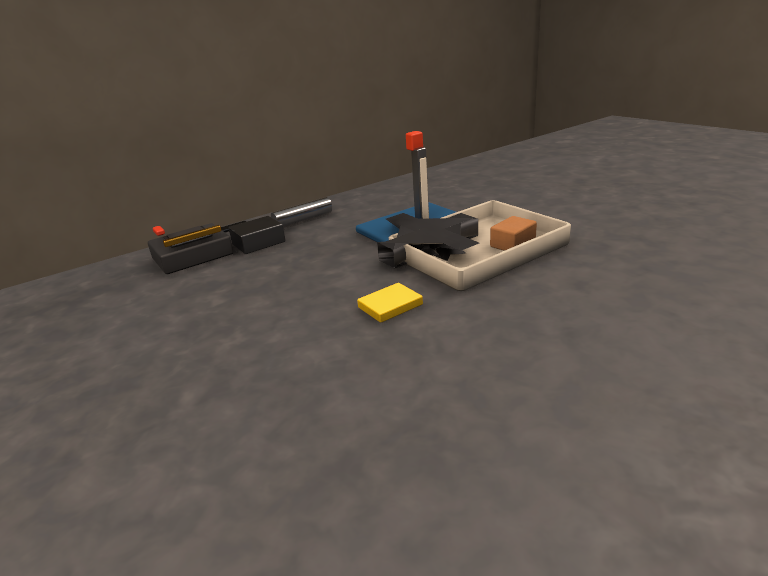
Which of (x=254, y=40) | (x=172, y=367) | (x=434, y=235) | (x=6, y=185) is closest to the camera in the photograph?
(x=172, y=367)

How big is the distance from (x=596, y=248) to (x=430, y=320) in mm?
411

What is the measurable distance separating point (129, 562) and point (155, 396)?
0.265 m

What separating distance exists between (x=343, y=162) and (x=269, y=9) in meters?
1.056

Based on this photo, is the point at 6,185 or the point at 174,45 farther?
the point at 174,45

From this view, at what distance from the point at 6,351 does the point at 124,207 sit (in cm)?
237.8

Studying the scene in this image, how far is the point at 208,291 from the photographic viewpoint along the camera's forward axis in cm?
101.6

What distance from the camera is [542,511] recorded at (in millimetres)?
526

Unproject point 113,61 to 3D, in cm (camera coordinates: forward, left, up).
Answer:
(275.4, 140.5, 117.7)

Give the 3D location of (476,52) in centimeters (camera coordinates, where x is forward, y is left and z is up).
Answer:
(409.2, -71.4, 181.8)

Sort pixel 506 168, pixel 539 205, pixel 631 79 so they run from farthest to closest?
pixel 631 79 > pixel 506 168 > pixel 539 205

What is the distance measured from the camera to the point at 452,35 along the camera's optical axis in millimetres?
3910

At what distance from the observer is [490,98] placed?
14.226 ft

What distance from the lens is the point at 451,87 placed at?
406.9 centimetres

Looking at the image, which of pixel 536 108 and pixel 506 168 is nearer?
pixel 506 168

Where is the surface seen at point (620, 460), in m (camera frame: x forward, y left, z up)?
(0.574, -0.256, -0.187)

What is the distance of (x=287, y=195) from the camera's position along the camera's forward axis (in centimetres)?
358.8

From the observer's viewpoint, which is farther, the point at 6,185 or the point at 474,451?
the point at 6,185

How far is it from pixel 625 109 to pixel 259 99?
8.810ft

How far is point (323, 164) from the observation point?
3.664 meters

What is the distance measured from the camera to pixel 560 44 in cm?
424.6

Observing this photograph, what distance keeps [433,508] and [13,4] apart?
119.02 inches

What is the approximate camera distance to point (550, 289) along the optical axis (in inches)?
36.03
